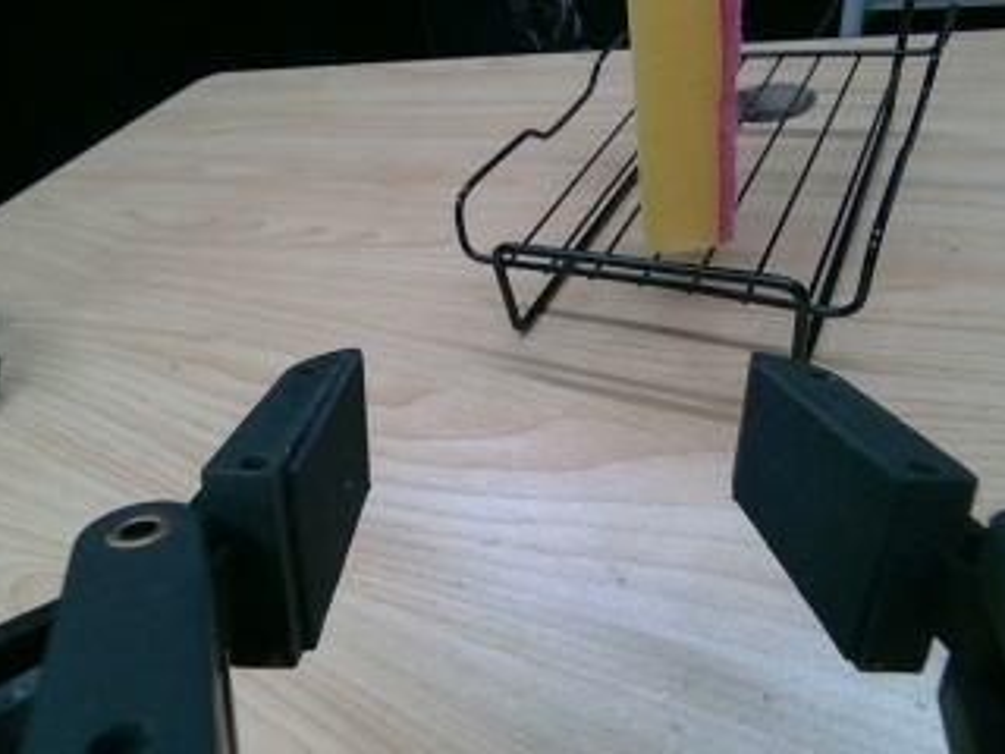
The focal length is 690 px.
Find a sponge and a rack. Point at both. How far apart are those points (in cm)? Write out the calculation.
Sponge: pixel (695, 193), depth ≈ 22.0 cm
Rack: pixel (824, 146), depth ≈ 32.9 cm
Difference across the image ≈ 10.8 cm
Depth difference = 32.9 - 22.0 = 10.9 cm
Straight-line distance = sqrt(difference across the image^2 + depth difference^2) = sqrt(10.8^2 + 10.9^2) = 15.3 cm
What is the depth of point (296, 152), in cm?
48.3
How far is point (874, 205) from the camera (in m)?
0.287
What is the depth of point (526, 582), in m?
0.200
